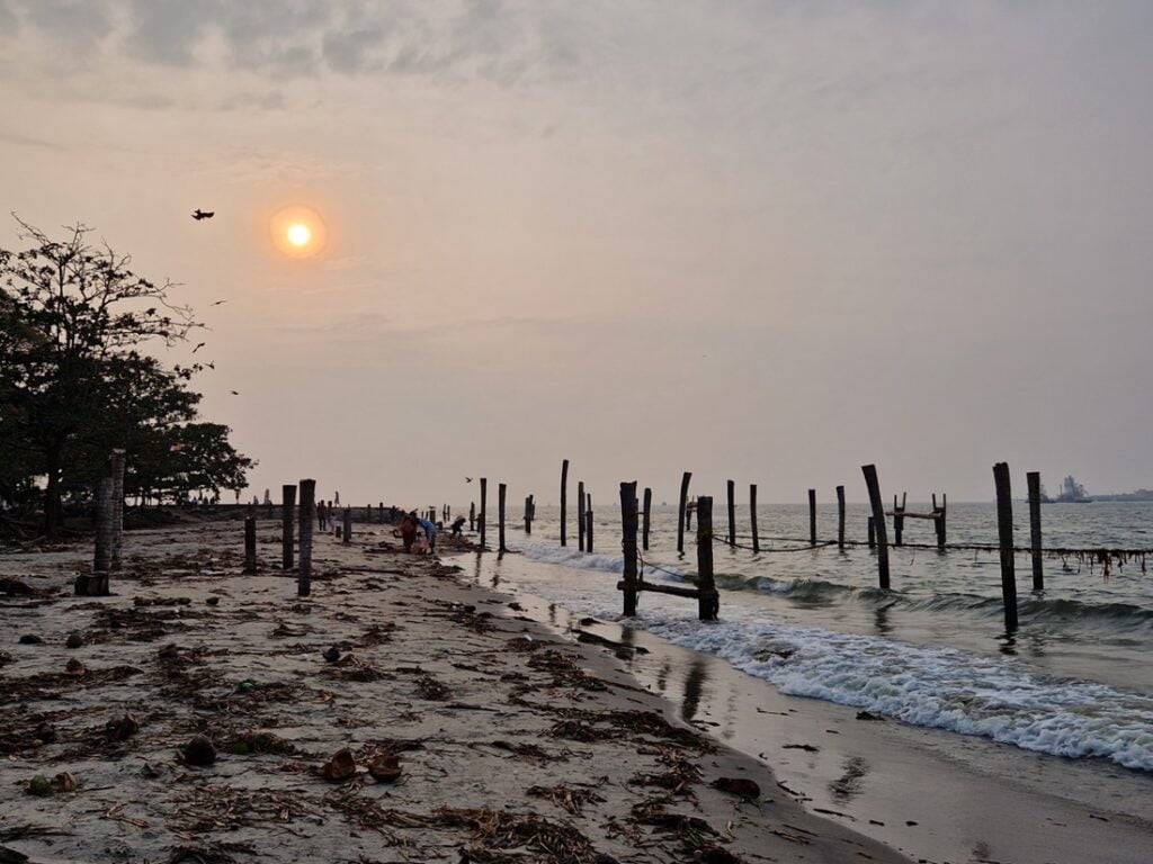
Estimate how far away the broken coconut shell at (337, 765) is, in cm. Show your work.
Opposite edges: (321, 767), (356, 767)
Actual size ≈ 21.3 cm
Size in pixels = 356 − 321 = 35 px
Focal length ≈ 770 px
Distance = focal length × actual size / size in pixels = 770 × 21.3 / 35 = 468.6 cm
